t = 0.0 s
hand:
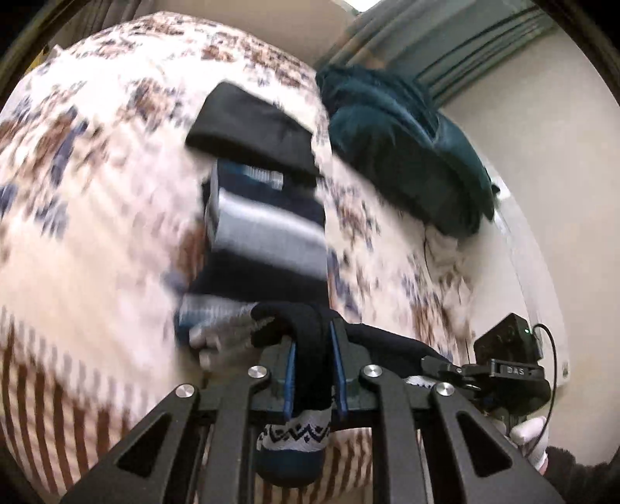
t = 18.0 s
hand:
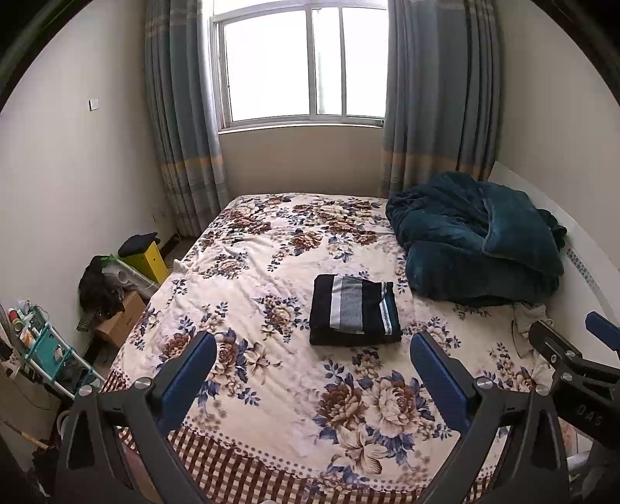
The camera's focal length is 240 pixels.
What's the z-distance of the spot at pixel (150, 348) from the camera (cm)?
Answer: 71.2 cm or so.
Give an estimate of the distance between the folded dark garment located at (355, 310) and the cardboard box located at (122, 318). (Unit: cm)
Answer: 146.3 cm
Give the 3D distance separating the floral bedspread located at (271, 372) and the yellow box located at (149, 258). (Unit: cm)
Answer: My estimate is 142.2 cm.
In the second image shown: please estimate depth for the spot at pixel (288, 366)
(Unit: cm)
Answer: 68.4 cm.
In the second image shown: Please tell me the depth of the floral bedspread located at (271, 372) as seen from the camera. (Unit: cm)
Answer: The floral bedspread located at (271, 372) sits about 66.4 cm away.
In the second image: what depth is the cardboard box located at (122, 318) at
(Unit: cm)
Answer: About 116.2 cm from the camera.
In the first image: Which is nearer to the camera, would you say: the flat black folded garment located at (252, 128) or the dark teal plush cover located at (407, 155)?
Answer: The flat black folded garment is in front.
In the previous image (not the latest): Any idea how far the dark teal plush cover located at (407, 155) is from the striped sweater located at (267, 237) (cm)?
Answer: It's about 58.1 cm.
